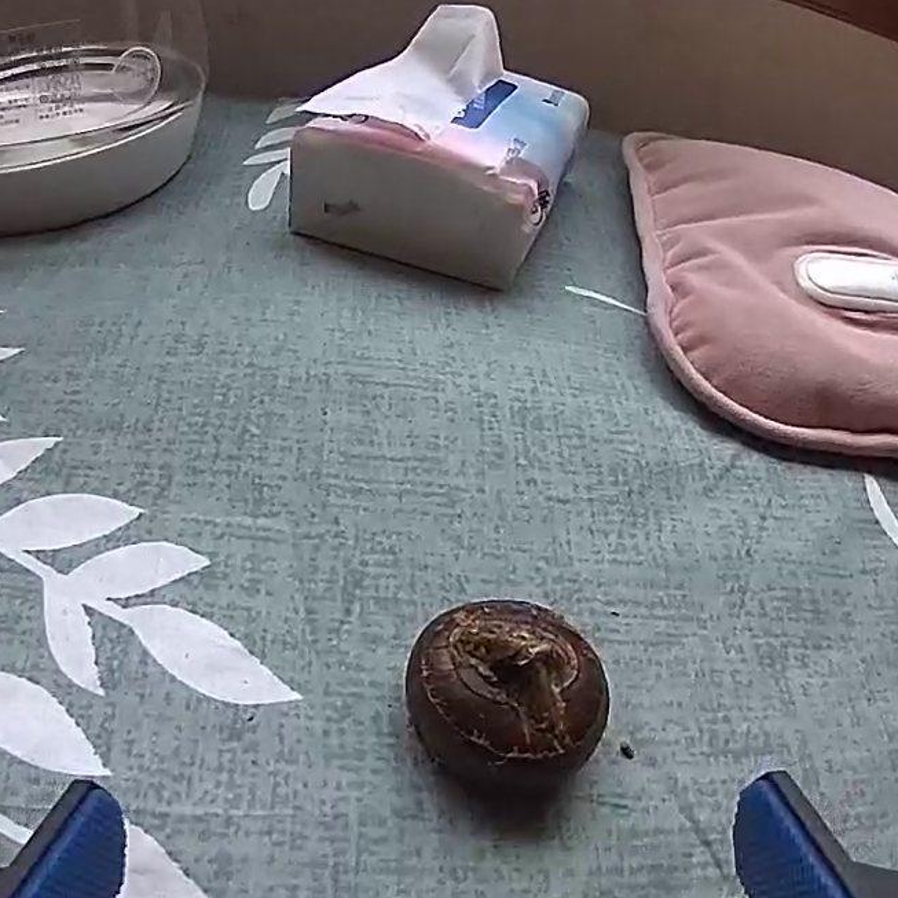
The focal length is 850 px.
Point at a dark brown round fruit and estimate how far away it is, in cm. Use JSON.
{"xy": [502, 685], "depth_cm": 16.1}
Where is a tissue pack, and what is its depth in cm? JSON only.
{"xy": [433, 157], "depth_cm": 27.3}
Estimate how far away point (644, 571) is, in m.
0.213
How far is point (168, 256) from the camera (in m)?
0.287
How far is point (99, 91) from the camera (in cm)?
29.5
